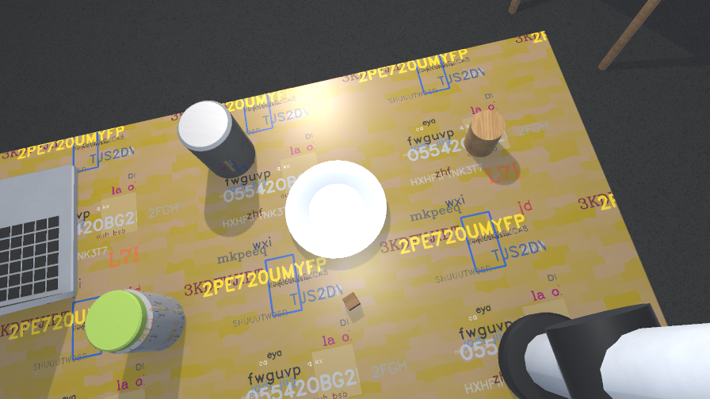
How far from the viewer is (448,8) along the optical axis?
162.7cm

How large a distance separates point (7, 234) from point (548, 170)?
804 mm

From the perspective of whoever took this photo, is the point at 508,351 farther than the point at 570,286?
No

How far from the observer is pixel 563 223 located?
59.4cm

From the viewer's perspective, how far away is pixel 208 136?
0.556 m

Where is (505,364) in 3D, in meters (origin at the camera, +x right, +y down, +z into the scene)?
(0.180, 0.198, 0.517)

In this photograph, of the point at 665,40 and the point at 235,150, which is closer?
the point at 235,150

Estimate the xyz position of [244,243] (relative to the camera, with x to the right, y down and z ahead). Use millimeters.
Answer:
(-160, 64, 623)

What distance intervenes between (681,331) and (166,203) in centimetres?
62.8

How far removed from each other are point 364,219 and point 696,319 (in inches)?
46.92

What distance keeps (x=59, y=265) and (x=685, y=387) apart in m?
0.724

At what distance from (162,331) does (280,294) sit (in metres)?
0.154

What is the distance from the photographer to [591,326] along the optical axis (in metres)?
0.343

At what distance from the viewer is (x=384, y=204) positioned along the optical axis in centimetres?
60.7

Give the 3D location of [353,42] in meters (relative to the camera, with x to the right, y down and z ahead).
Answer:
(-0.007, -0.590, 1.616)

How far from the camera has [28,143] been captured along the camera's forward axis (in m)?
1.599

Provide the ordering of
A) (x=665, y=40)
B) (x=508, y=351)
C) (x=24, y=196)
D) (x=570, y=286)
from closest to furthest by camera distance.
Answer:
1. (x=508, y=351)
2. (x=570, y=286)
3. (x=24, y=196)
4. (x=665, y=40)

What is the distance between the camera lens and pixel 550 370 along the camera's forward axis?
1.420 ft

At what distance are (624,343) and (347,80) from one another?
0.521 m

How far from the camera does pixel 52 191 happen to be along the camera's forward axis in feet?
2.170

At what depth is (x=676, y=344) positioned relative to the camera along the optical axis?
27.2 centimetres

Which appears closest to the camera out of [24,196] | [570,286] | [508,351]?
[508,351]
